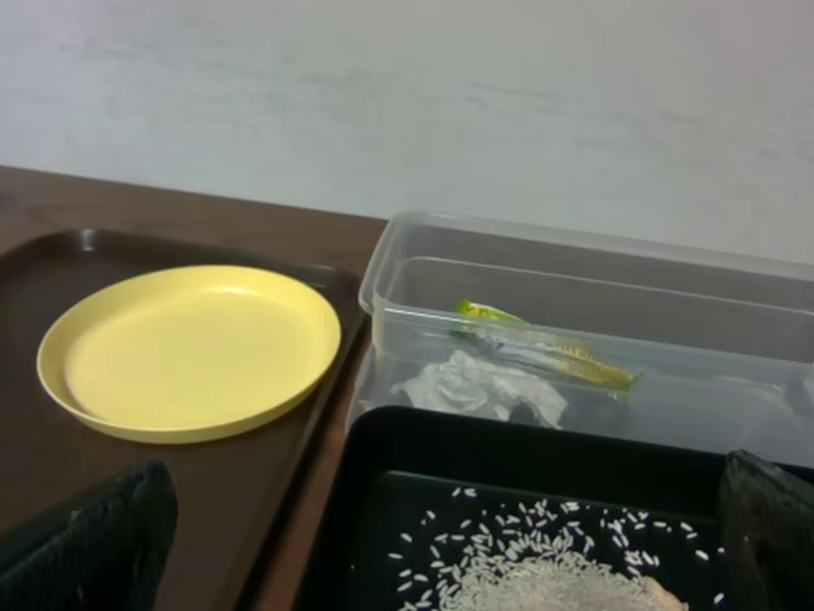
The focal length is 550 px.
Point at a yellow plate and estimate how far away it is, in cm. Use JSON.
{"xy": [192, 350], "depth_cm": 37.8}
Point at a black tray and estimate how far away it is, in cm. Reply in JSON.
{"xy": [0, 455], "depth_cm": 29.1}
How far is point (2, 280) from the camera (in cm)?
42.7
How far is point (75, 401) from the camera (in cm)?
32.1
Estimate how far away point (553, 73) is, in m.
0.520
